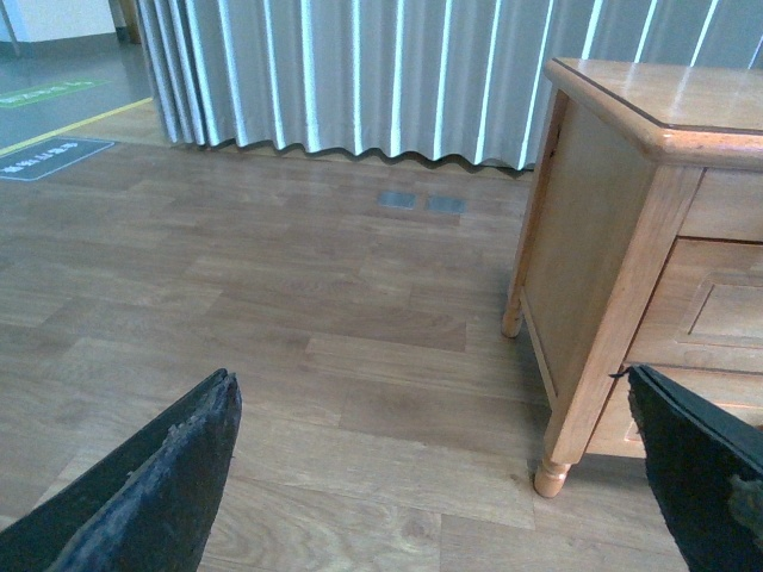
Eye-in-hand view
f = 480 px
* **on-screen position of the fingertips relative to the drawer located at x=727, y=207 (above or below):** Below.
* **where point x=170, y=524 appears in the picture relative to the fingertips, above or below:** Below.
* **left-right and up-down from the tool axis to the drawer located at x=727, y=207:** 284 millimetres right / 70 millimetres down.
